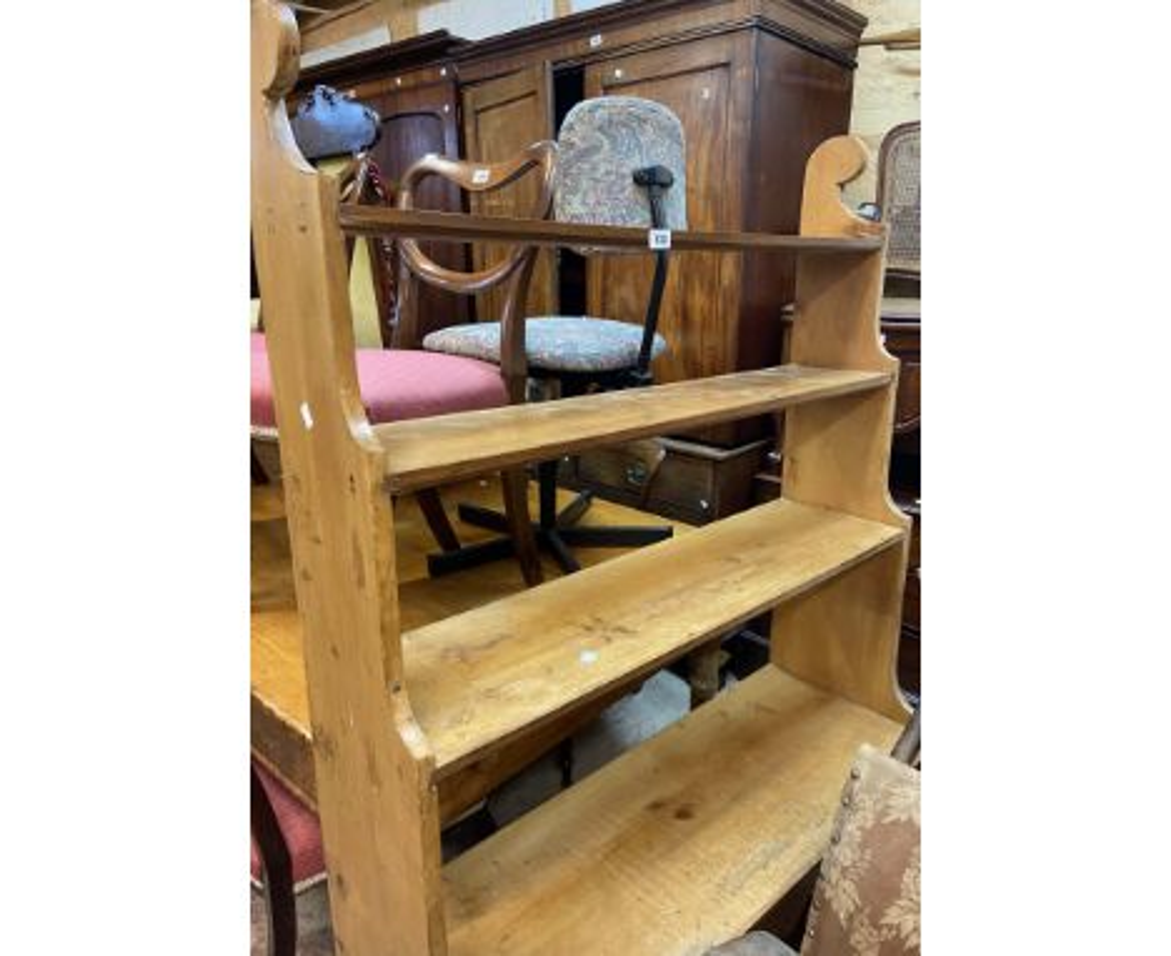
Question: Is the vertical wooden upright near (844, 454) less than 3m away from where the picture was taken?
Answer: yes

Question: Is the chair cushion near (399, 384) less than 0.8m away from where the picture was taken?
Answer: no

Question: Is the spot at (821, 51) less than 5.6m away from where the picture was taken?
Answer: yes

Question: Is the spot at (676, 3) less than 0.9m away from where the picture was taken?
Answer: no

